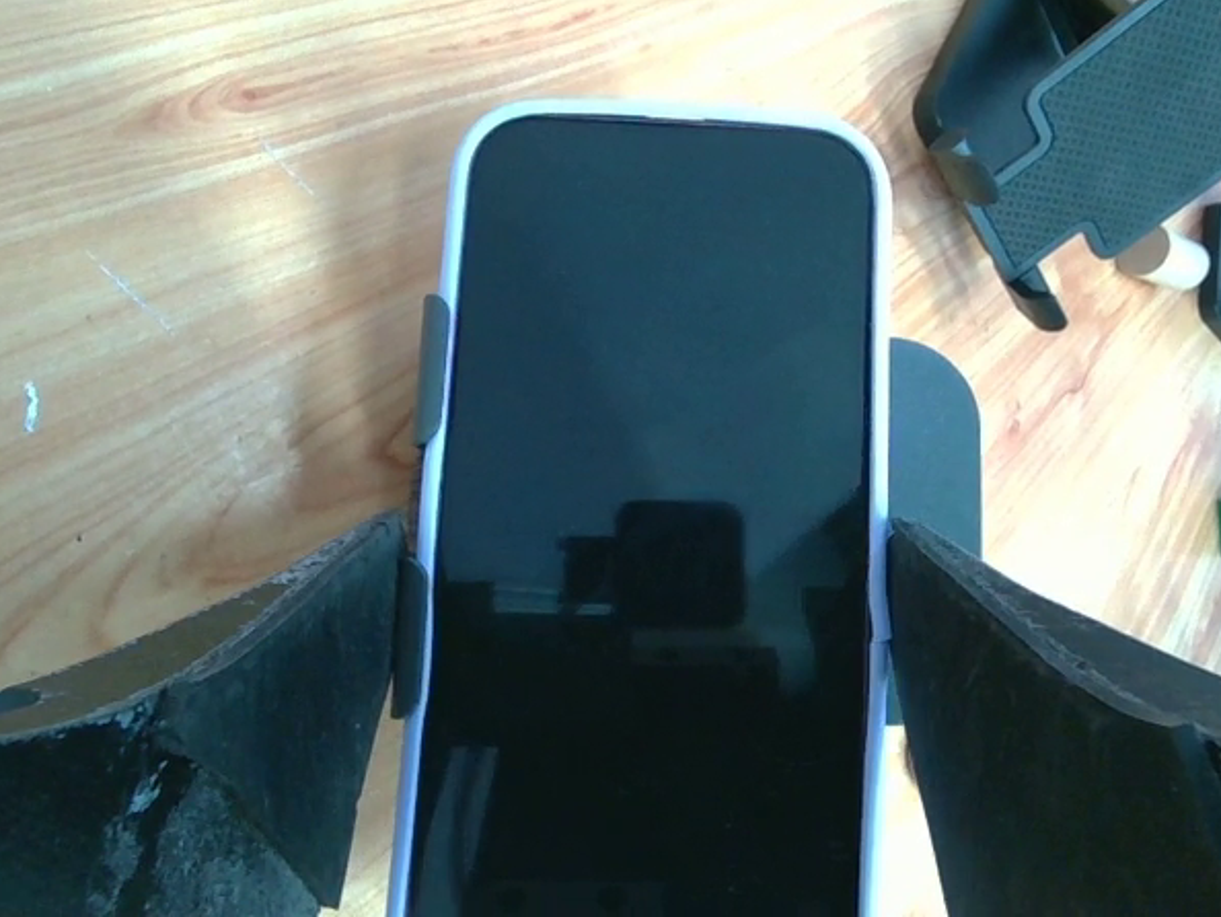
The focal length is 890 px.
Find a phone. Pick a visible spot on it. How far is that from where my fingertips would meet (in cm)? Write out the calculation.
Where the fingertips would meet: at (647, 536), depth ~ 14.9 cm
Phone: at (642, 741), depth ~ 13.5 cm
Ahead = object depth - fingertip depth = 13.5 - 14.9 = -1.4 cm
Right of the fingertips ~ -0.1 cm
Down from the fingertips ~ 3.0 cm
Straight-line distance = sqrt(ahead**2 + right**2 + down**2) = sqrt((-1.4)**2 + (-0.1)**2 + 3.0**2) = 3.3 cm
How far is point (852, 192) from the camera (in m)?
0.151
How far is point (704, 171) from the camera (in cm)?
14.7
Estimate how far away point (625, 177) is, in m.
0.145
